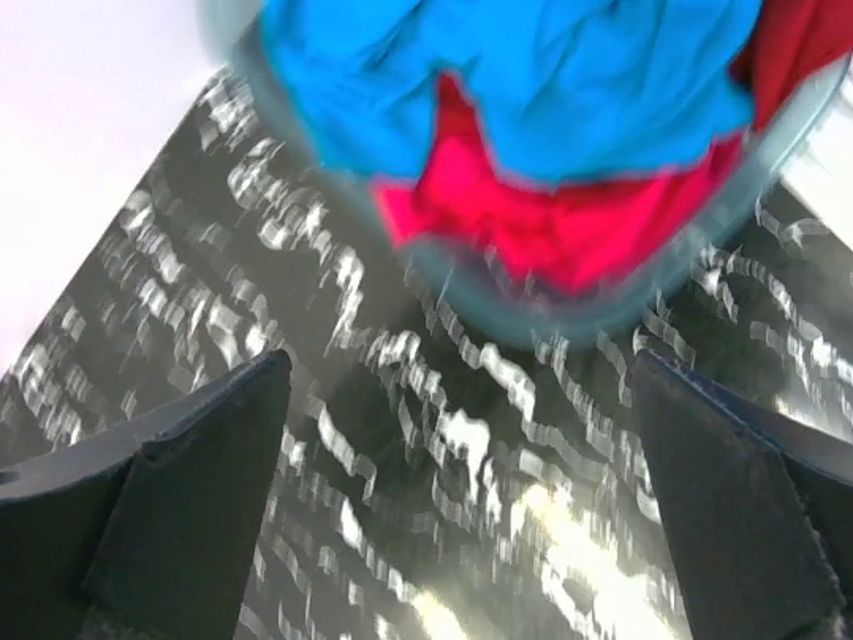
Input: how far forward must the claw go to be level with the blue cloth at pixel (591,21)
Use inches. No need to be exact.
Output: 8 in
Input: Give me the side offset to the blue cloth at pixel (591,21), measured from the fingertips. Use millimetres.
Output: Right 62 mm
